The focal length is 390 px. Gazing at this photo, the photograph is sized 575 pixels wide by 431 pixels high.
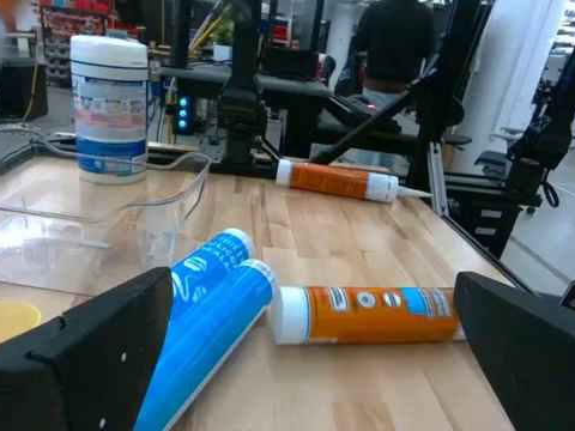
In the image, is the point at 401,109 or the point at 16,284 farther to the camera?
the point at 401,109

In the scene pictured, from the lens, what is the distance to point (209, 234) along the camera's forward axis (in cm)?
50.2

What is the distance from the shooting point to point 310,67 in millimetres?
1199

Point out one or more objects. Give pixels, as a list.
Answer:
- clear tray (42, 216)

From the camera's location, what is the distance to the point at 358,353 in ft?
1.08

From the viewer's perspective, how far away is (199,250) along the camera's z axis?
35.6 centimetres

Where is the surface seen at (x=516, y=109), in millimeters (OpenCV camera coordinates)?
(2097, -969, 3551)

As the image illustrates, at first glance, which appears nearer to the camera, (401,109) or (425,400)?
(425,400)

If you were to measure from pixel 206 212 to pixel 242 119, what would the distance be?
0.23 meters

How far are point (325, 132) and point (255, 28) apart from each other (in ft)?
1.46

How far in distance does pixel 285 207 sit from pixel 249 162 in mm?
180

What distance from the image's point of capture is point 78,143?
1.919 feet

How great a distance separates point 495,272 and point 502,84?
3.74 meters

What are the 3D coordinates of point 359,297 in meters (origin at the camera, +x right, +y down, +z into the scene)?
(0.062, 0.070, 0.331)

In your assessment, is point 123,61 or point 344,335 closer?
point 344,335

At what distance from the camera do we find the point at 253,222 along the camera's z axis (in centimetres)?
55.2

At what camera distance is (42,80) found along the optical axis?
3.61 metres

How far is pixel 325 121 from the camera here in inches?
42.41
